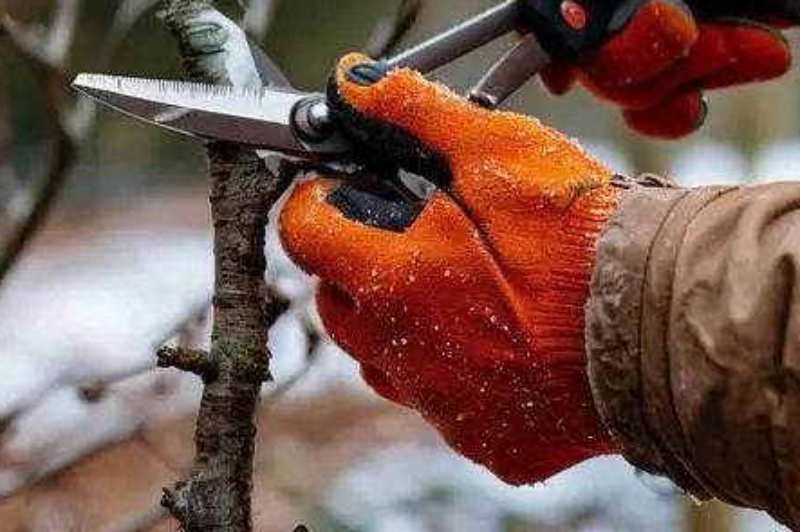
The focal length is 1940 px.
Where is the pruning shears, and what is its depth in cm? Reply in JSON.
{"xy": [539, 17], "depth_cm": 79.4}
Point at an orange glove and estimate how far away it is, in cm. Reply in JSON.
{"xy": [461, 269], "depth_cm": 64.2}
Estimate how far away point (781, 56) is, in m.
0.86
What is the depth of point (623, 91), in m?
0.87
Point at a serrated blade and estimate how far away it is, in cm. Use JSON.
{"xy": [213, 110], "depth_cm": 64.8}
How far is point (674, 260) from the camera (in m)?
0.62
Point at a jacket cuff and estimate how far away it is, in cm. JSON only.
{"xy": [640, 329], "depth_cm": 61.8}
